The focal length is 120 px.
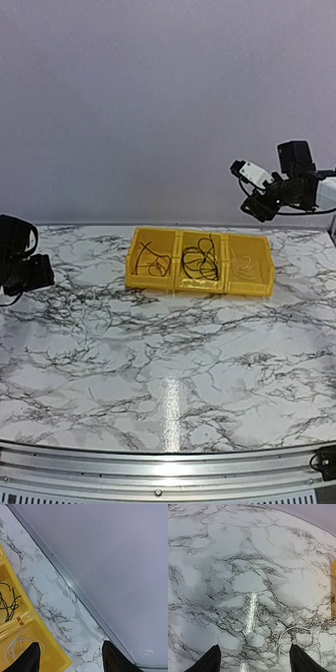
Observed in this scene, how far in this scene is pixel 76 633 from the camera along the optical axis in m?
0.305

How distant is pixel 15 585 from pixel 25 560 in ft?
0.439

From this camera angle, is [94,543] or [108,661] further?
[94,543]

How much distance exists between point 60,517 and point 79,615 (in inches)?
10.56

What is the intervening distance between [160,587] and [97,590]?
6.63 inches

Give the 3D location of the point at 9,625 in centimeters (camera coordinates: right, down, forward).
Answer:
(-11.9, 6.1, 16.2)

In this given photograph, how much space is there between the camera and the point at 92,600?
363 millimetres

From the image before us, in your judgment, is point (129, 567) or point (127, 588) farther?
point (127, 588)

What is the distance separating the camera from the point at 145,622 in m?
0.280

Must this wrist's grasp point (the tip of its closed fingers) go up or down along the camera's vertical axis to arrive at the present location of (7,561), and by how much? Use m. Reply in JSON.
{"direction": "up", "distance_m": 0.103}

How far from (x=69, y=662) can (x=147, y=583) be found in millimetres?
218

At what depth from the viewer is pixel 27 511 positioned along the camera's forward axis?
1.068 ft

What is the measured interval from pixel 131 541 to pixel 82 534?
0.116 metres

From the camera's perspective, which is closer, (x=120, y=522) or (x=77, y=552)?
(x=120, y=522)

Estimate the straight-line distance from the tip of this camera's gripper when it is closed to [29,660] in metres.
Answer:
0.038

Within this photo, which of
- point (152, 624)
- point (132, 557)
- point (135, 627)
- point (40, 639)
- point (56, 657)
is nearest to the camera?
point (56, 657)

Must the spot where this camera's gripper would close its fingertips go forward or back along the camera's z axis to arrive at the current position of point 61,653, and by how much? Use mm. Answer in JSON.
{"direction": "forward", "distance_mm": 99}

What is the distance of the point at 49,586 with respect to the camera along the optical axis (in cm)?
31.0

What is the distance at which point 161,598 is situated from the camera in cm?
22.3

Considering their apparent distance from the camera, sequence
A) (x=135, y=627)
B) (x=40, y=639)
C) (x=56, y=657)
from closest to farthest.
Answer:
(x=56, y=657) → (x=40, y=639) → (x=135, y=627)

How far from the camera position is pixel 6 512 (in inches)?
12.30

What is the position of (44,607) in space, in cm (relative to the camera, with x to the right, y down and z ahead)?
(-9.7, 4.9, 28.3)

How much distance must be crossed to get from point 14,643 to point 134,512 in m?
0.350

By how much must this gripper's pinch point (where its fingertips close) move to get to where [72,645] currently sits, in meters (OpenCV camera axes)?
(-0.017, 0.097, 0.194)

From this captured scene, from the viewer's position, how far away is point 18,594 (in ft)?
0.636

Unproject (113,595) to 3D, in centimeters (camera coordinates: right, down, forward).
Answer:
(7.6, 2.0, 30.5)

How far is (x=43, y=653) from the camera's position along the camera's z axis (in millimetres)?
239
